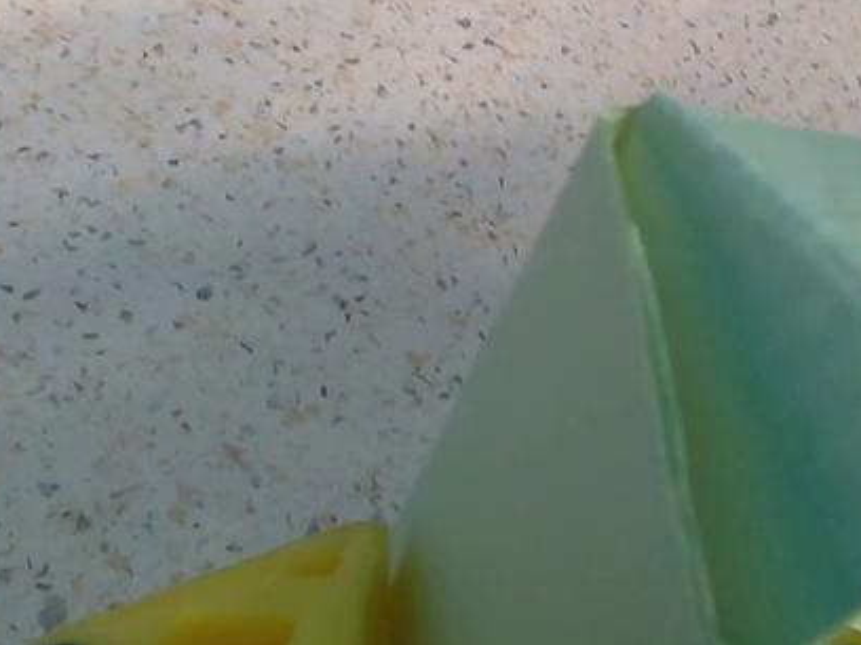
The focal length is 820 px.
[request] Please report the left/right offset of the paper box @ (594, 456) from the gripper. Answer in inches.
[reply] 0.4 inches to the right
